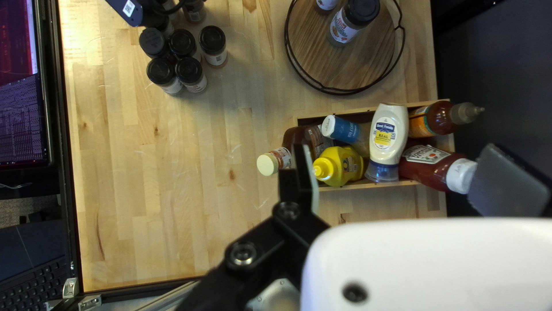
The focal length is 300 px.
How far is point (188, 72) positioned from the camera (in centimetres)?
50.2

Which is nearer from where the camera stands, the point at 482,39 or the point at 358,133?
the point at 358,133

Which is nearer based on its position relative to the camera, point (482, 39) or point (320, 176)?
point (320, 176)

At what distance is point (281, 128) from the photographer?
24.78 inches

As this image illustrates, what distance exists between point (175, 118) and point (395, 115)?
0.413 metres

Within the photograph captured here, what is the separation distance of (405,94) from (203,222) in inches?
20.04

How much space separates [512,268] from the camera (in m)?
0.072

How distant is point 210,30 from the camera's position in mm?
507

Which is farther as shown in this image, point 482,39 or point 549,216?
point 482,39

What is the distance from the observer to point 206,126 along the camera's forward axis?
613 mm

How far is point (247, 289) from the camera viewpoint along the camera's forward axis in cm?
9.8

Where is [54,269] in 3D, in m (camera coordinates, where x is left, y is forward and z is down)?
(0.539, 0.754, 0.296)

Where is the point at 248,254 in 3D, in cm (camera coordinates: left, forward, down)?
(0.7, 10.2, 3.5)

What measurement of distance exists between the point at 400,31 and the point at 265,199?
457 millimetres

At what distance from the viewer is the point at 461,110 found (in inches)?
17.50

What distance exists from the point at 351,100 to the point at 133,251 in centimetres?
54.3

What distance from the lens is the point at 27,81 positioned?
579mm

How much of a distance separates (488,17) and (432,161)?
479mm

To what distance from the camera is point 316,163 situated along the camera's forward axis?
1.660 ft

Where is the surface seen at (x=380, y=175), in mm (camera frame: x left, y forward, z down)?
(-196, 535, 45)

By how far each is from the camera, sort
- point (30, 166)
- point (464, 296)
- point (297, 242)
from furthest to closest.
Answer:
point (30, 166) → point (297, 242) → point (464, 296)

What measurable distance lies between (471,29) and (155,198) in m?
0.859

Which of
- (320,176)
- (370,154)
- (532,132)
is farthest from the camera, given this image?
(532,132)
